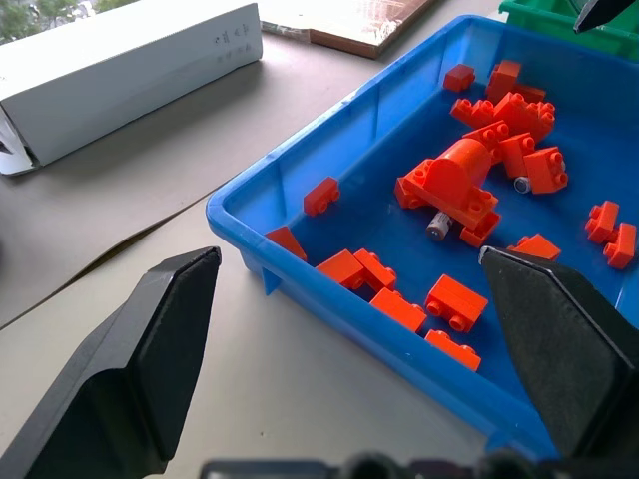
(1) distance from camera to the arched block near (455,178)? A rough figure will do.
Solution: About 0.25 m
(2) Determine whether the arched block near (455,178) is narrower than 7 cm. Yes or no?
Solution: Yes
